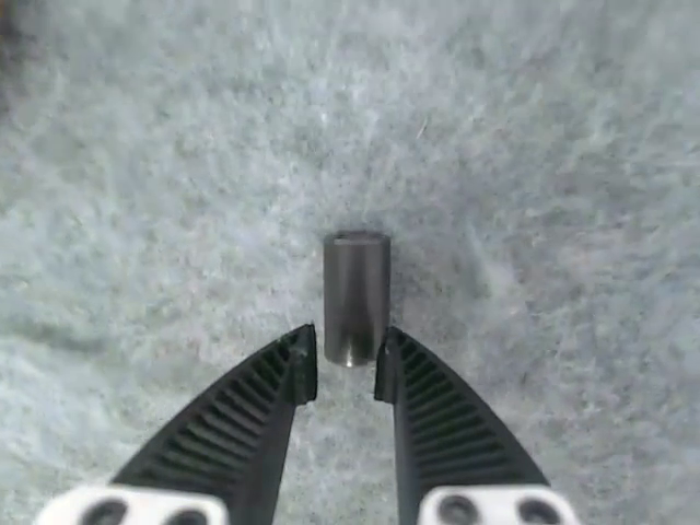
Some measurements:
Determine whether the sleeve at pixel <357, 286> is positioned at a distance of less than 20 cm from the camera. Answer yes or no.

Yes

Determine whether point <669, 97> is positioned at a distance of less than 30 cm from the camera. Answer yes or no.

Yes

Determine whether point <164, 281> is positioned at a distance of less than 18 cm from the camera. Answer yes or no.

Yes

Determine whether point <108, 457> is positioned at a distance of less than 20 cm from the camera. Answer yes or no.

Yes

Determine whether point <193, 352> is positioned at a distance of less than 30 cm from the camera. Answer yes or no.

Yes

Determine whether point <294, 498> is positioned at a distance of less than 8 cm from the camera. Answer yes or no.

No

